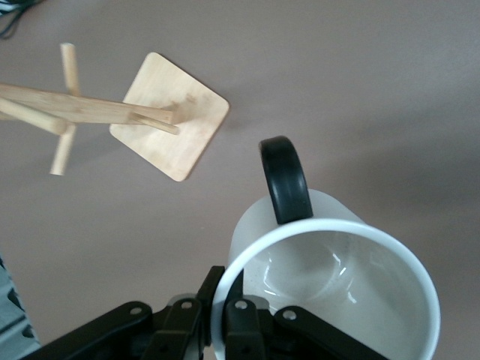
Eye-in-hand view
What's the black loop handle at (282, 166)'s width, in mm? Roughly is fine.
14 mm.
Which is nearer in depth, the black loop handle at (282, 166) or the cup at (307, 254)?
The black loop handle.
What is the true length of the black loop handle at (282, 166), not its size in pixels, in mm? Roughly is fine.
35 mm.
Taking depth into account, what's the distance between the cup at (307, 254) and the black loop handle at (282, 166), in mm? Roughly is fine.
100 mm.
